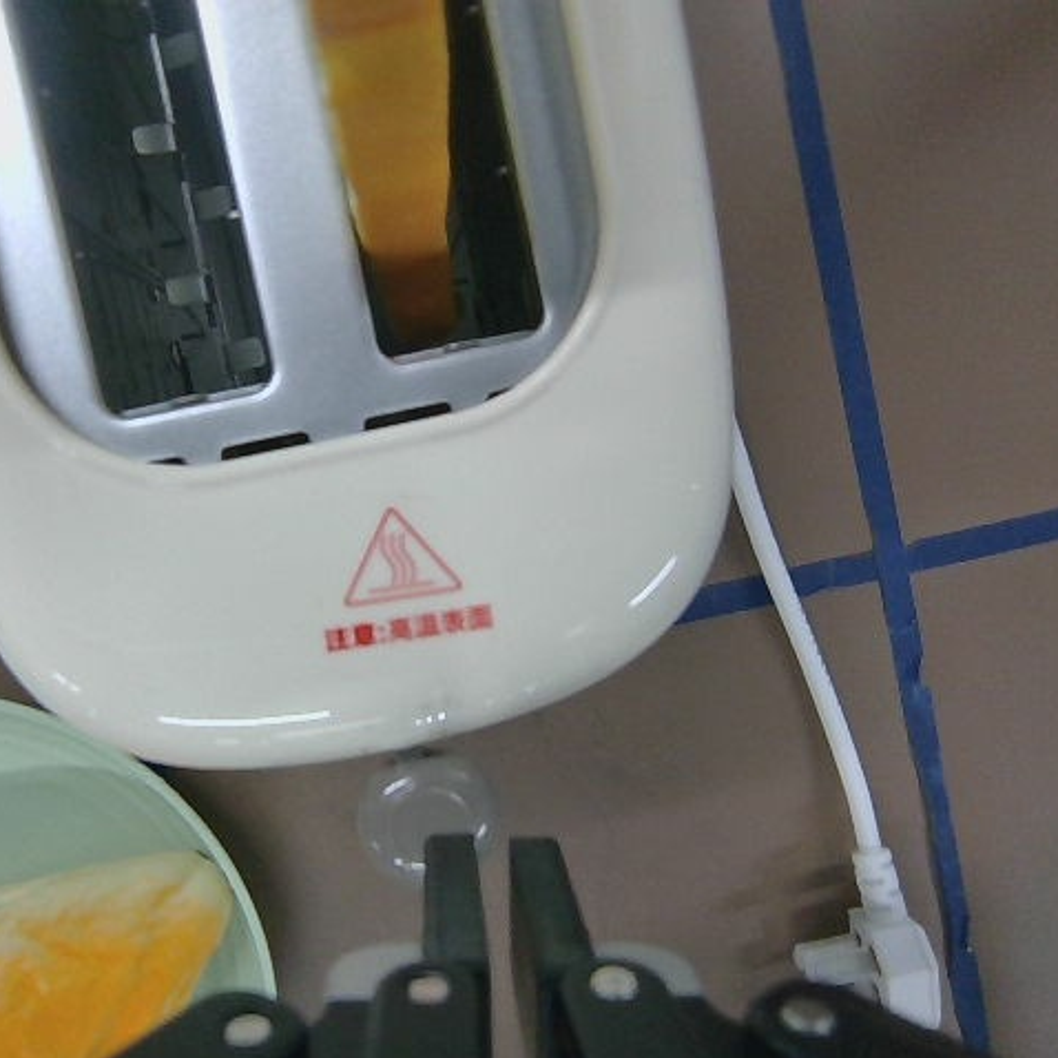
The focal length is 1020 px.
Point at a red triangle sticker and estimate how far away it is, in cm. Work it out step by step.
Pixel: (399, 565)
Edges: (363, 605), (428, 545)
Size in pixels = √((428 − 363)² + (605 − 545)²) = 88 px
Actual size ≈ 1.3 cm
Distance from the camera = focal length × actual size / size in pixels = 1020 × 1.3 / 88 = 15.1 cm
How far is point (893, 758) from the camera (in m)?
0.323
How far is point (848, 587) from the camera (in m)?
0.318
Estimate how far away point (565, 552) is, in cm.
15.5
